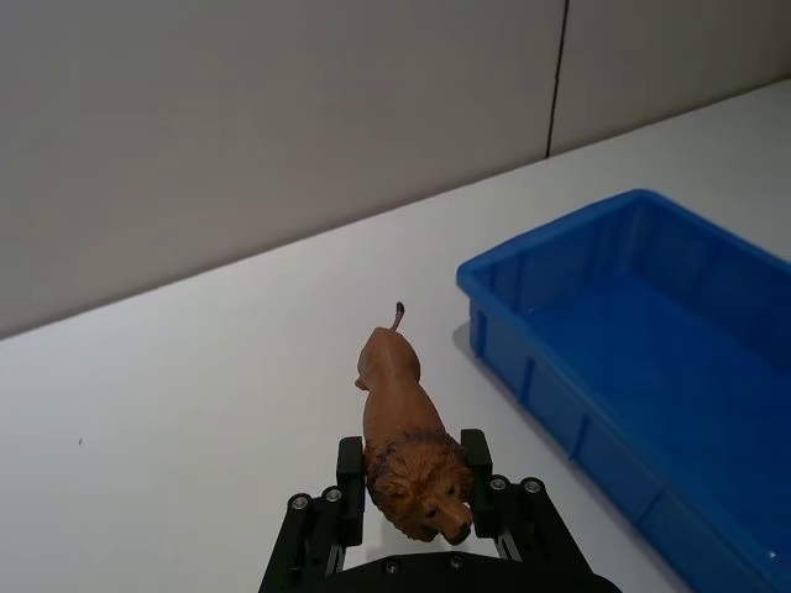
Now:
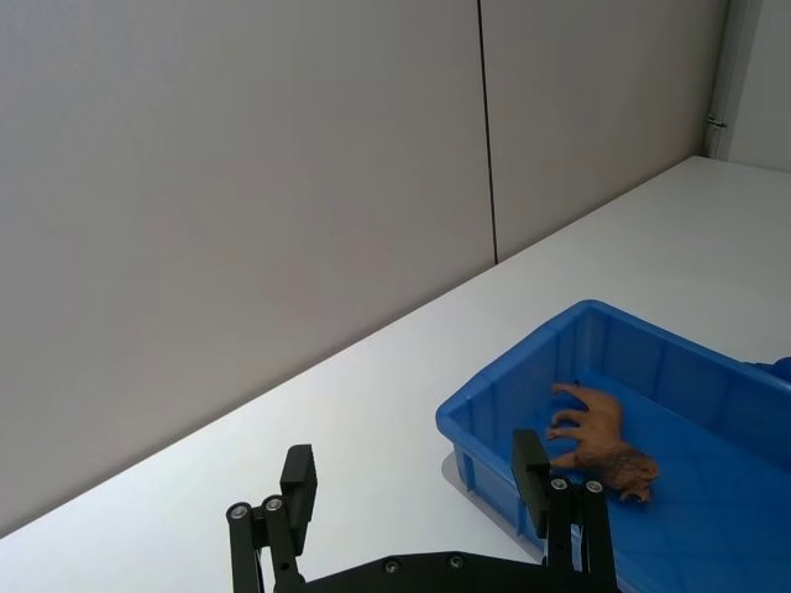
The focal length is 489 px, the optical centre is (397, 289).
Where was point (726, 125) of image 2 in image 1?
out of view
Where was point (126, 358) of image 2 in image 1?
[152, 177]
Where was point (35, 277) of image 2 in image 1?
[63, 65]
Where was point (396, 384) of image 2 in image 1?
[420, 254]
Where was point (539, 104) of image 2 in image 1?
out of view
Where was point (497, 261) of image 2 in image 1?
[549, 155]
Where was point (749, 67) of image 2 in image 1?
out of view
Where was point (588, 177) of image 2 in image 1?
[667, 79]
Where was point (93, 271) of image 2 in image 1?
[123, 72]
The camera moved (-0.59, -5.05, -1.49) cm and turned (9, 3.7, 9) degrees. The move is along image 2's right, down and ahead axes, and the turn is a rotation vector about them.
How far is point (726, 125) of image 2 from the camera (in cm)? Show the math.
Same point in image 1: out of view, so can't triangulate
Depth by eye: about 69.3 cm
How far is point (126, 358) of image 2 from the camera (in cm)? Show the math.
Same point in image 1: (152, 177)
Lens distortion: small
Without the rotation = (152, 177) rotated by (-9, -3.7, -9) degrees = (107, 295)
Parallax in y = 295 - 358 = -63 px
Pixels from centre = 295 - 289 = 6 px
Depth = (focal length * move down - pixels from centre * move ahead) / parallax = (489 * (-5.05) - 6 * (-1.49)) / (-63) = (-2469.45 - (-8.94)) / (-63) = -2460.51 / (-63) = 39.1 cm
